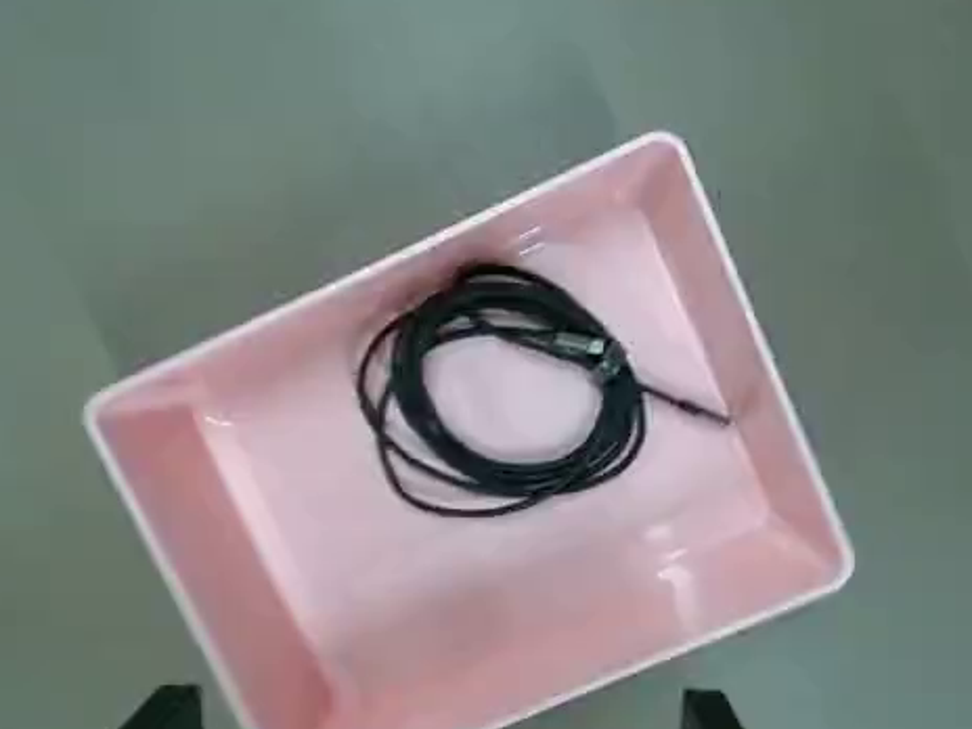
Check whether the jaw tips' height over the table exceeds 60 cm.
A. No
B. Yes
A.
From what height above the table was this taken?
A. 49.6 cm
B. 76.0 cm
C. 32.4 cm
A.
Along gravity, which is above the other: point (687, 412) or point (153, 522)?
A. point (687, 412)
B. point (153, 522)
B.
